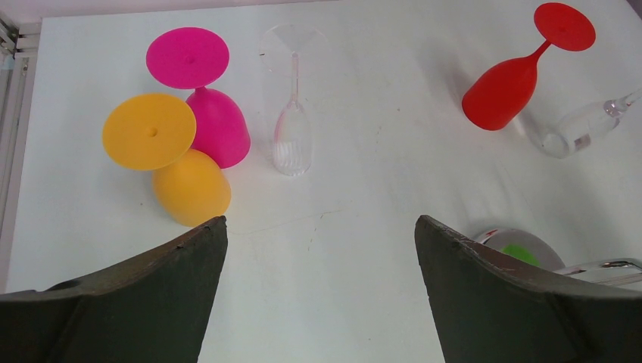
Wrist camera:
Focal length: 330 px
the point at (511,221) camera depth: 456mm
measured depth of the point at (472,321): 92mm
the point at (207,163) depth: 356mm
